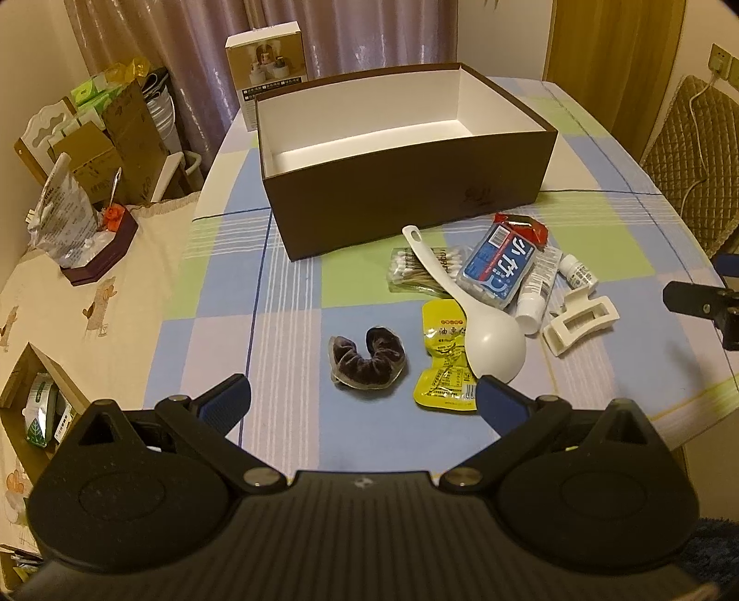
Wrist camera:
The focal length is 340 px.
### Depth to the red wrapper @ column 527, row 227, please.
36.4cm

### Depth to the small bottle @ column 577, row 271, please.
32.2cm

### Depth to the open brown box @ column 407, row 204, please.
36.8cm

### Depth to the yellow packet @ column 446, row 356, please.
29.7cm

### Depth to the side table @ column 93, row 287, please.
77.6cm

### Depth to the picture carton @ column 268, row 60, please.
48.0cm

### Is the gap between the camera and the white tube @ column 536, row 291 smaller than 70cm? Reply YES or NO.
YES

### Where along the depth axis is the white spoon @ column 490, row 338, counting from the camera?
27.5cm

